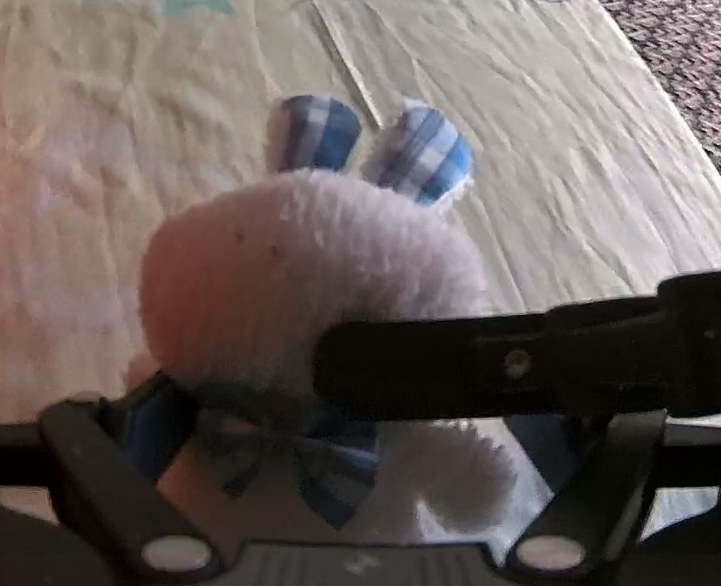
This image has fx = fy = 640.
How far does the spot at (x=217, y=360) lie from the point of view of this shot?
Answer:
Around 10.9 cm
At what distance from the camera does the spot at (x=85, y=119) appear?
Answer:
Around 23.0 cm
Estimate how far from the lens the spot at (x=561, y=237) is.
Answer:
Around 26.9 cm
